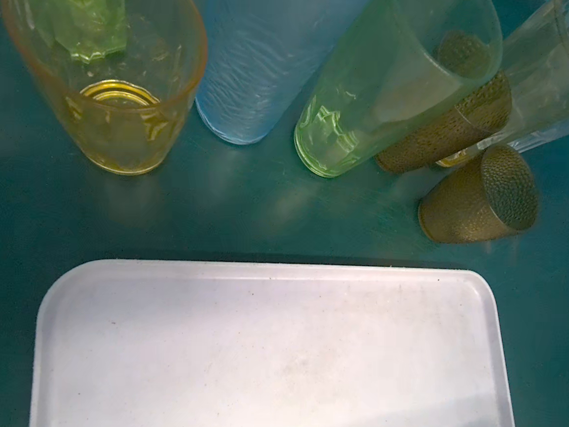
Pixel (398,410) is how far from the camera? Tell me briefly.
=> About 25.7 cm from the camera.
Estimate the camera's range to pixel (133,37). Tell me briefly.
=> 21.1 cm.
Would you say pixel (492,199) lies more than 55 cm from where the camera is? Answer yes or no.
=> No.
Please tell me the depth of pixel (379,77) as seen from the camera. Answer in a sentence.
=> Its depth is about 19.6 cm.
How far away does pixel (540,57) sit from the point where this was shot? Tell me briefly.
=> Estimated at 25.8 cm.
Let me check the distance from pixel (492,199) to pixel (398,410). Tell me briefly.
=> Straight line: 18.0 cm.
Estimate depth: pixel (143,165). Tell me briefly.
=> About 22.7 cm from the camera.
